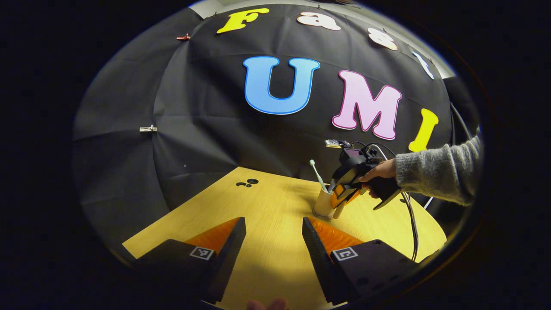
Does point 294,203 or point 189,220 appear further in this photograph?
point 294,203

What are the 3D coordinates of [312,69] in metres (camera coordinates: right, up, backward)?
(0.161, 0.427, -0.458)

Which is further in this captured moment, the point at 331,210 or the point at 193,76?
the point at 193,76

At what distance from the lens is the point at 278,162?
69.8 cm

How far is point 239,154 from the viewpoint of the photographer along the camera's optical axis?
27.71 inches

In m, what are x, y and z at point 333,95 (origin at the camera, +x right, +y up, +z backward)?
(0.253, 0.302, -0.492)

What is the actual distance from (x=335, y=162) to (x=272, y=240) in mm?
507

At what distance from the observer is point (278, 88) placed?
1.681 feet

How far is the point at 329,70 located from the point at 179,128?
0.765m

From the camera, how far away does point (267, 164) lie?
0.713m

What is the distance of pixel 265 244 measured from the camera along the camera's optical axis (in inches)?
10.69

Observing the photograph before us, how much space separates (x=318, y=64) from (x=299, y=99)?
21.5 centimetres

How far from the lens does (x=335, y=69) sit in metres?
0.441

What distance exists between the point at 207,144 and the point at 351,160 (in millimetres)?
645

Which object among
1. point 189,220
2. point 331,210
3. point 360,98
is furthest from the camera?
point 360,98

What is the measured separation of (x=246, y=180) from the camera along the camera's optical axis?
2.030 ft

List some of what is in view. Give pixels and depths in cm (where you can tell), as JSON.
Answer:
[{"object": "cup", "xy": [323, 203], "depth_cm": 40.6}, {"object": "toothbrush", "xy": [318, 176]}]

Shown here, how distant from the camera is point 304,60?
443mm
